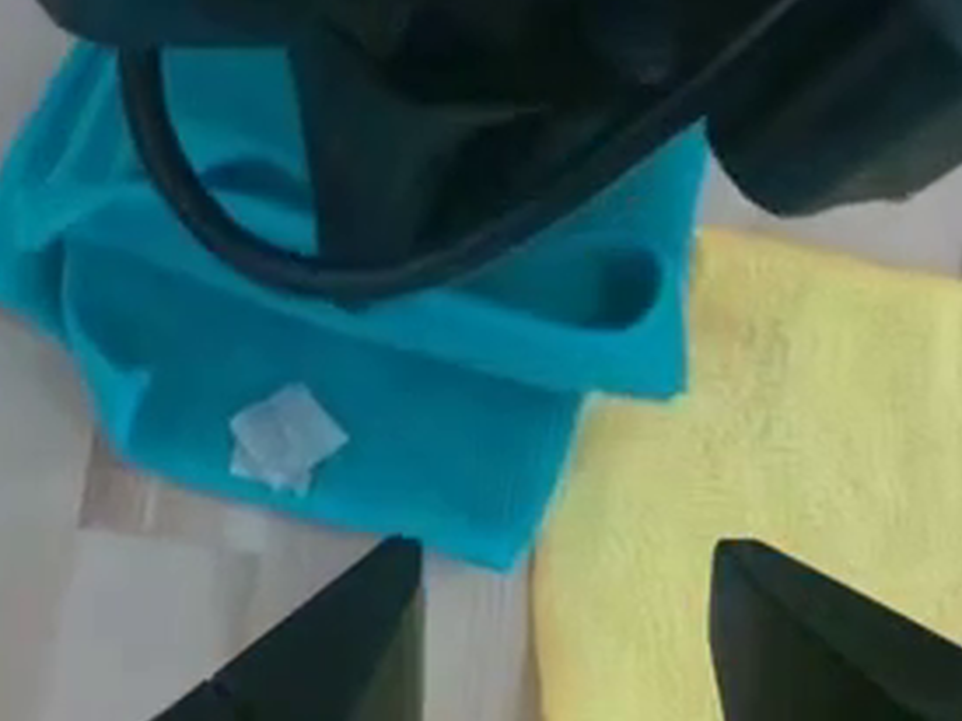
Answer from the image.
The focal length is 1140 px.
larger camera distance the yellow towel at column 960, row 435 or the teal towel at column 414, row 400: yellow towel
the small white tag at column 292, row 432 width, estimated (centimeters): 2
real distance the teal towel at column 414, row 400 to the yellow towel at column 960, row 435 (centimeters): 19
